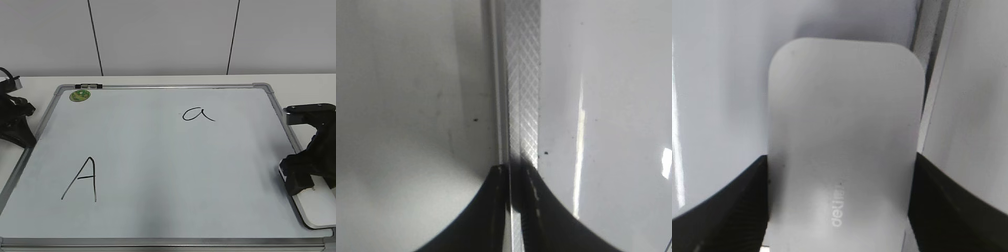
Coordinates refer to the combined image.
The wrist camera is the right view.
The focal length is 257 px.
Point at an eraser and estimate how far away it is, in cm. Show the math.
Position in the image: (843, 142)
Edges: (768, 144), (916, 145)
Size in pixels = sqrt((916 - 768)^2 + (145 - 144)^2) = 148 px
Physical size ≈ 5.8 cm
Depth = focal length * physical size / size in pixels = 257 * 5.8 / 148 = 10.1 cm
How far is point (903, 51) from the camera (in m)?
0.10
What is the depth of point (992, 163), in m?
0.16
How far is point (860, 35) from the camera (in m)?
0.13
